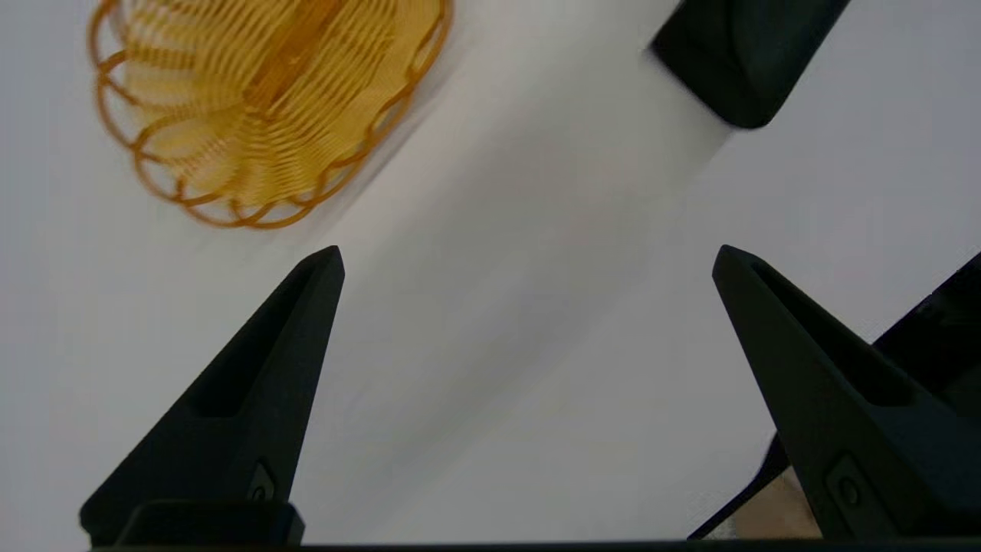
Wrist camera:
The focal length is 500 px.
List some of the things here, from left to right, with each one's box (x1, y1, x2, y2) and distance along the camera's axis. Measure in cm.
1. yellow wicker basket: [88, 0, 452, 228], 24.7 cm
2. black plastic object: [651, 0, 848, 129], 23.9 cm
3. black plastic object: [688, 435, 790, 539], 35.4 cm
4. black plastic object: [713, 246, 981, 539], 7.2 cm

